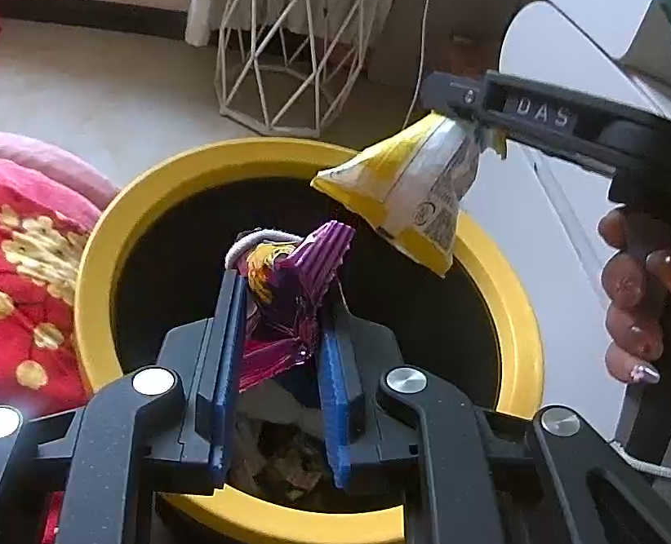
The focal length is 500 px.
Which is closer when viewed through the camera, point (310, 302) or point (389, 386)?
point (389, 386)

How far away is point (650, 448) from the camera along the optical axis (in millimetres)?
154

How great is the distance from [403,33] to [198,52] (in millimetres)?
616

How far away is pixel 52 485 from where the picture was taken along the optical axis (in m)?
0.07

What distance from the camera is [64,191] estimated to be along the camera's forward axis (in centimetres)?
30.8

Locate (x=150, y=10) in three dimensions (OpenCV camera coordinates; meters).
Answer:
(-0.546, -0.770, 1.277)

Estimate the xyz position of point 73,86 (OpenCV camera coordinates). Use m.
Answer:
(-0.673, -0.459, 1.103)

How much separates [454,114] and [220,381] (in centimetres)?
18.0

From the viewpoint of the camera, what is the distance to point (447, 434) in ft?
0.23

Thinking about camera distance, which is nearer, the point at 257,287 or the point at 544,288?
the point at 257,287

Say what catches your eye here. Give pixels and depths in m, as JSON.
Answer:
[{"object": "crumpled purple foil wrapper", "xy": [297, 294], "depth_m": 0.106}, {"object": "bag", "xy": [411, 187], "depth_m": 0.224}]

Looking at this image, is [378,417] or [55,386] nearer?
[378,417]

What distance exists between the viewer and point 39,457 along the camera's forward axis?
0.07 meters

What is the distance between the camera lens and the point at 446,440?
70 millimetres

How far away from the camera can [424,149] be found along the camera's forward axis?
8.78 inches

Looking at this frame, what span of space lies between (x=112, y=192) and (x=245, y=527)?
10.35 inches

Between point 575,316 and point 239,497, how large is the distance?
19.02 inches

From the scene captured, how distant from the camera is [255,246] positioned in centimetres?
11.7
